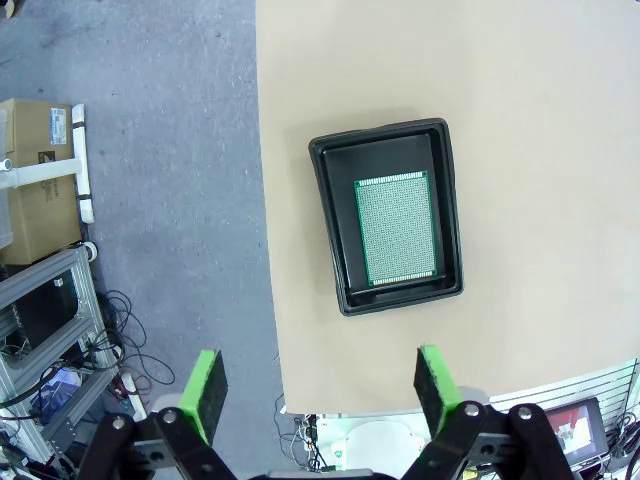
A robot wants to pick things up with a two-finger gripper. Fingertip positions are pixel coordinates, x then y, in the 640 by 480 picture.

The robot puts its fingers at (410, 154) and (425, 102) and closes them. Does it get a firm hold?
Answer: Yes

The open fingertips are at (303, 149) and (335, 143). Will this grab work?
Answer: No

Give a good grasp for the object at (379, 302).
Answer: [[429, 210], [459, 205]]

